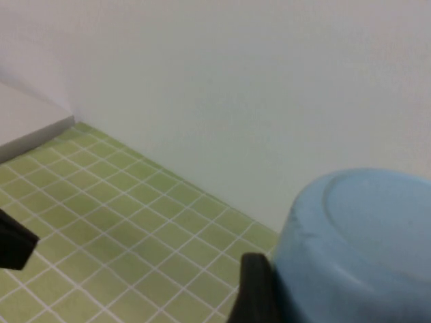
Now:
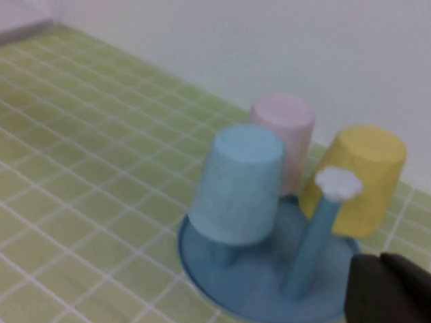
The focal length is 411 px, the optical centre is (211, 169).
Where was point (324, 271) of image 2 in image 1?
out of view
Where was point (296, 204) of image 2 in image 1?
out of view
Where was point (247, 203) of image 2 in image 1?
out of view
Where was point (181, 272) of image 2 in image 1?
out of view
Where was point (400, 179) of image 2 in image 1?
out of view
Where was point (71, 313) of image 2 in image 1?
out of view
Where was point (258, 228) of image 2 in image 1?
out of view
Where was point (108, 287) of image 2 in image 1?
out of view
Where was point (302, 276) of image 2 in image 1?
out of view
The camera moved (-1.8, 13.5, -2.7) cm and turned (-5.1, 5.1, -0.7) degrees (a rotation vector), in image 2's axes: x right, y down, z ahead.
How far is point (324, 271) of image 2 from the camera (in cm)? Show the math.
Match in image 1: out of view, so can't triangulate
Depth by eye ≈ 40.9 cm
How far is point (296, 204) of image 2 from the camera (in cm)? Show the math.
Match in image 1: out of view, so can't triangulate
Depth by eye ≈ 48.2 cm
